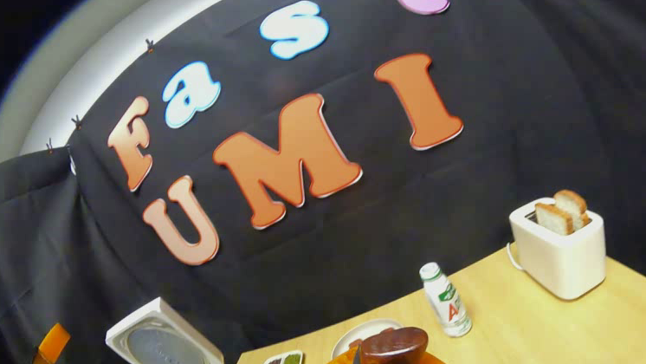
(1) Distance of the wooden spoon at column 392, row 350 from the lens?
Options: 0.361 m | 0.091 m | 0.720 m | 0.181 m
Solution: 0.091 m
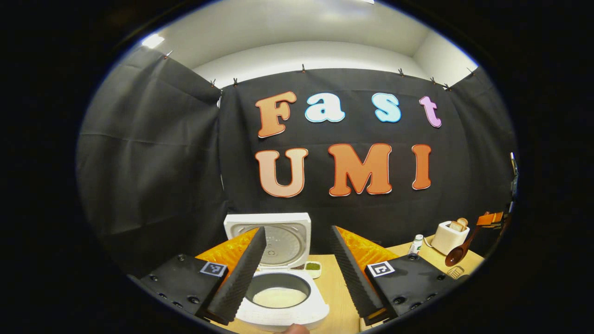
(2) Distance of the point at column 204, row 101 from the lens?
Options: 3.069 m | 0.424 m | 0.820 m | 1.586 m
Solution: 0.820 m
